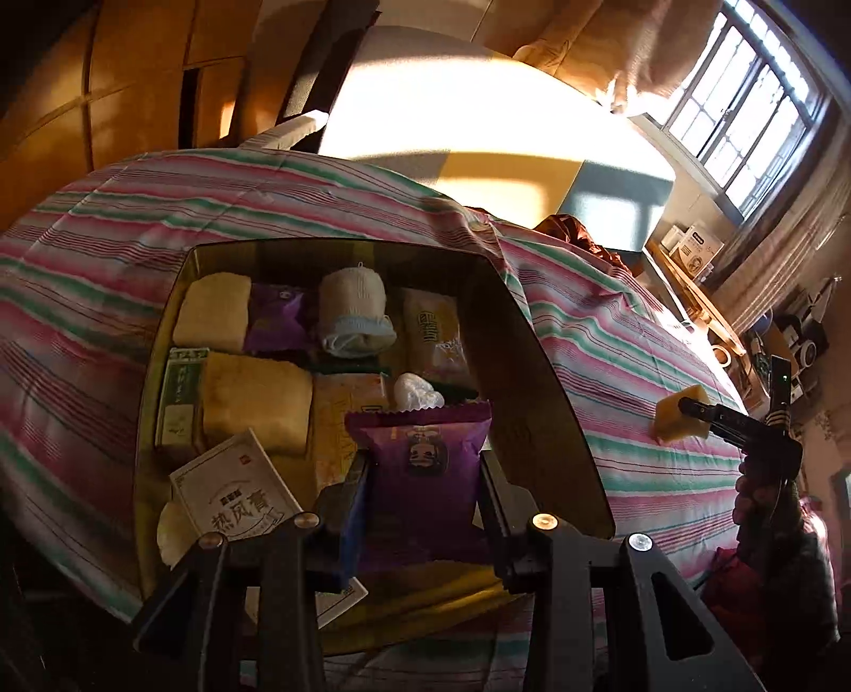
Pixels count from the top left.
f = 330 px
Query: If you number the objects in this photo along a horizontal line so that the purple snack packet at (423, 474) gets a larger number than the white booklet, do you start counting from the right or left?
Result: left
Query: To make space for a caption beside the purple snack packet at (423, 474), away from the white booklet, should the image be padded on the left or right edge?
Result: right
